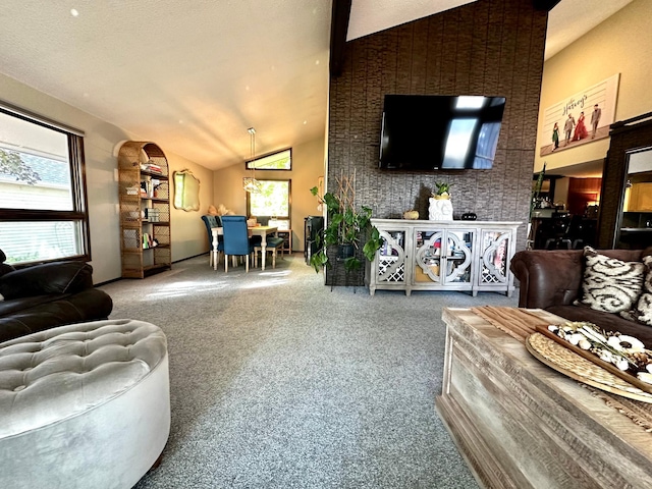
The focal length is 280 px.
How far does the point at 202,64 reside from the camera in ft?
10.4

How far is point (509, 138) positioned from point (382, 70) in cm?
194

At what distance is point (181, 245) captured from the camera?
5996 millimetres

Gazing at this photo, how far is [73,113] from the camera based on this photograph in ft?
11.0

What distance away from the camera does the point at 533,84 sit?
373cm

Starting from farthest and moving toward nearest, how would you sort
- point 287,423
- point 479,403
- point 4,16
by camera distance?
point 4,16 > point 287,423 > point 479,403

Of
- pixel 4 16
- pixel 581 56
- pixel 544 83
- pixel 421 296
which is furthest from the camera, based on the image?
pixel 544 83

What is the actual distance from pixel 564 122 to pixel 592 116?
682 millimetres

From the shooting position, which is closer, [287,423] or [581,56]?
[287,423]

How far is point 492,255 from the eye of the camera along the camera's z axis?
356 centimetres

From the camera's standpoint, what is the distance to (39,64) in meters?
2.58

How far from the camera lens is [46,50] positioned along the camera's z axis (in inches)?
96.2

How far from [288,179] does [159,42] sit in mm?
4880

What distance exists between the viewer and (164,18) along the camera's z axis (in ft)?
7.98

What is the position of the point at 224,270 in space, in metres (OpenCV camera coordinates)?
(-1.81, 0.46, 5.04)

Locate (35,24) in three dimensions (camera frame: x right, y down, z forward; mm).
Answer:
(-2255, -1702, 2191)

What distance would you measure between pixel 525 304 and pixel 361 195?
240 centimetres

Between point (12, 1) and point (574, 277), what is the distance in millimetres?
4325

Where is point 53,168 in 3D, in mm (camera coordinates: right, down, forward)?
(-3119, -869, 3234)

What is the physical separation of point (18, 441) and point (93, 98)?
12.6ft

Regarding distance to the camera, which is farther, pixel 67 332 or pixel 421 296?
pixel 421 296

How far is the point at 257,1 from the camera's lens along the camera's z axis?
8.29ft

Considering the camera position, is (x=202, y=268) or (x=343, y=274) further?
(x=202, y=268)
